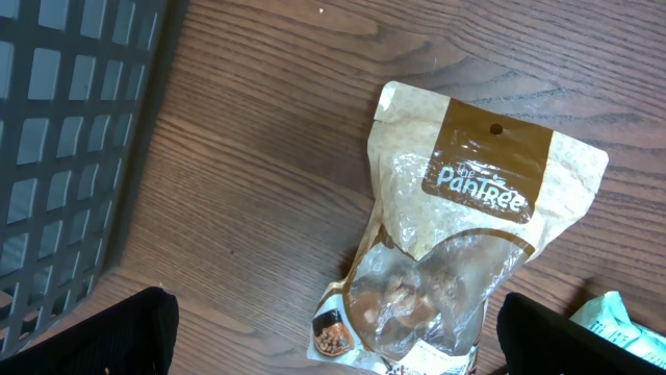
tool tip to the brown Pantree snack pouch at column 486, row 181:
15.6 cm
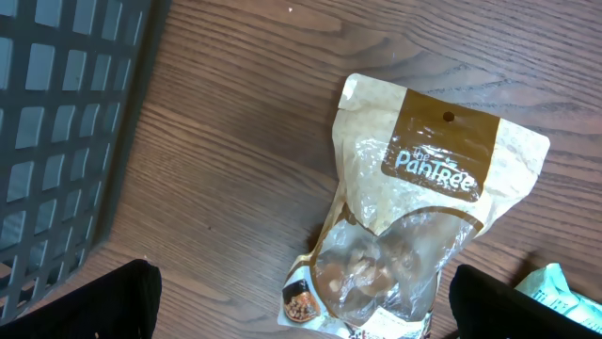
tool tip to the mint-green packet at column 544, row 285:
22.8 cm
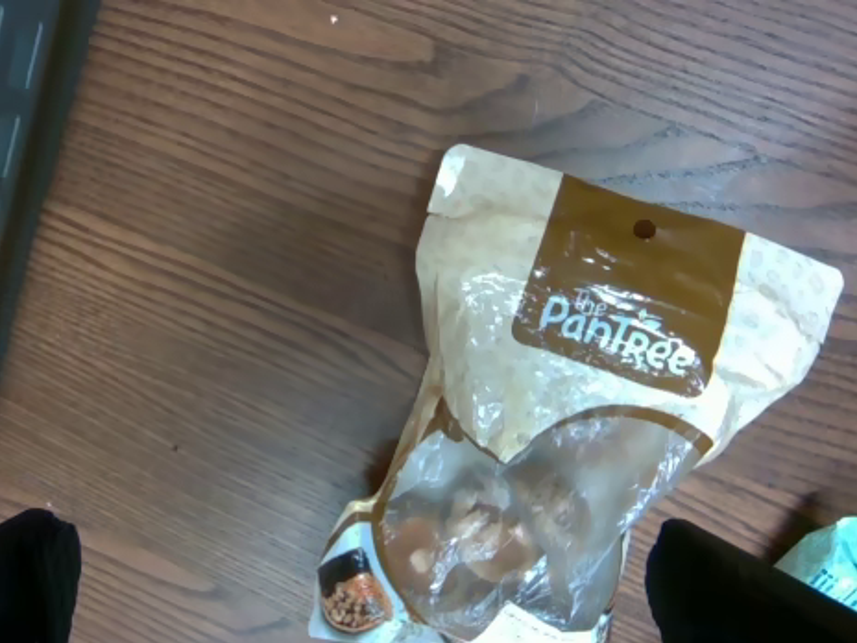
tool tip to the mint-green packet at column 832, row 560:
22.8 cm
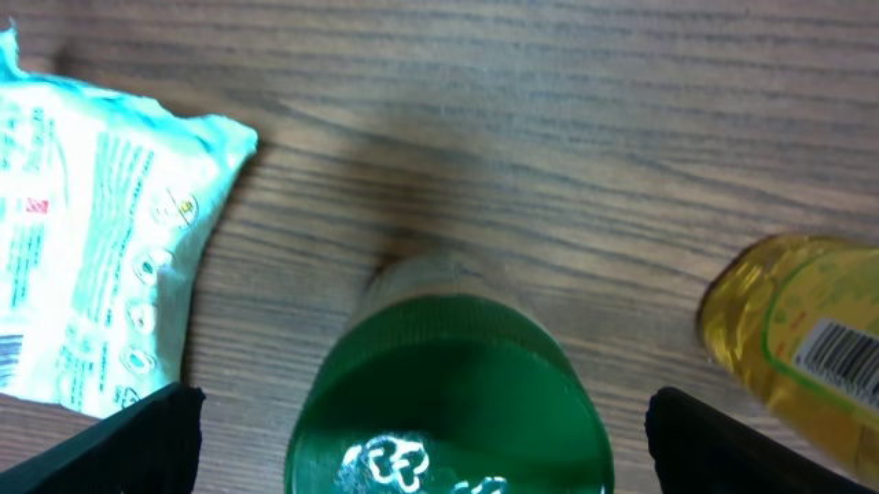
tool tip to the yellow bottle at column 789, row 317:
11.4 cm
